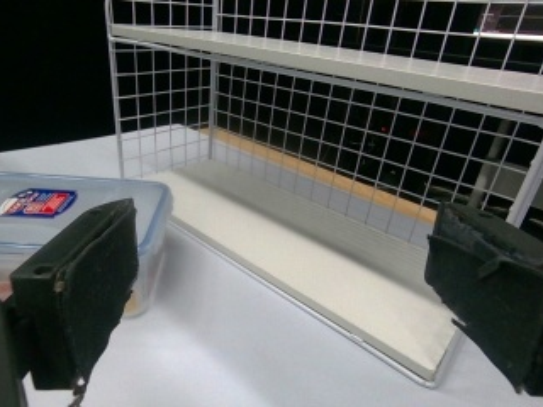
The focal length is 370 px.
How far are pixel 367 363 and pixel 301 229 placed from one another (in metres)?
0.17

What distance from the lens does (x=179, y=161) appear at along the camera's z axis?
574mm

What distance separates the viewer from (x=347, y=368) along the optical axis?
269 mm

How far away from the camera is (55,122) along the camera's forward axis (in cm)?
66.7

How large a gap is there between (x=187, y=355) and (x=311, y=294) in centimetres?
11.5

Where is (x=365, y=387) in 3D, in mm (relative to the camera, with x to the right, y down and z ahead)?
(65, 127, 258)

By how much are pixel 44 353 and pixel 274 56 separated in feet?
0.87

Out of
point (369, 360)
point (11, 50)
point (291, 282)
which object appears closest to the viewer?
point (369, 360)

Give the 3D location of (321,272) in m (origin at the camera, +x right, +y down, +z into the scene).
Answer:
(0.046, 0.064, 0.346)

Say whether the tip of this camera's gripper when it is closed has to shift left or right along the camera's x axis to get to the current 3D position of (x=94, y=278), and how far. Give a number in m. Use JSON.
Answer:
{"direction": "left", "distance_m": 0.035}

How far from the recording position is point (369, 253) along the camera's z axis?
1.259 ft

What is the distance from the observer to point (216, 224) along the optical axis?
0.40 meters

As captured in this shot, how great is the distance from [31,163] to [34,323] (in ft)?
1.82

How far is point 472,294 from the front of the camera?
80 mm

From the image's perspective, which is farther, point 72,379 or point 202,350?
point 202,350

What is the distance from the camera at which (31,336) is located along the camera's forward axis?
0.06 m

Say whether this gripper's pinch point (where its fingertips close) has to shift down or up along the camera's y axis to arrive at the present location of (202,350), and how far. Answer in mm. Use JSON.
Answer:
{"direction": "down", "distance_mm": 101}

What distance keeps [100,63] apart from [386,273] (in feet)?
2.14

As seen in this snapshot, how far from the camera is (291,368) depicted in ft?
0.86

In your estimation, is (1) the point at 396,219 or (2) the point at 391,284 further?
(1) the point at 396,219

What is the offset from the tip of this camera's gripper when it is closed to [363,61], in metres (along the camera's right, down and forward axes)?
(0.062, -0.104, 0.145)

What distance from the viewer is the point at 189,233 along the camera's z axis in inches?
15.63

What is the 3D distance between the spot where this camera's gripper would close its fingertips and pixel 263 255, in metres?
0.25

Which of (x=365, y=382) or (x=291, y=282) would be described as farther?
(x=291, y=282)

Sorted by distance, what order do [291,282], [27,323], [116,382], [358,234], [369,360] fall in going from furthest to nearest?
[358,234]
[291,282]
[369,360]
[116,382]
[27,323]

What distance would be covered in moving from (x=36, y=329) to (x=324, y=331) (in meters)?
0.27

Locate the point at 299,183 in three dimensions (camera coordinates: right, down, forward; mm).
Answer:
(39, -28, 526)
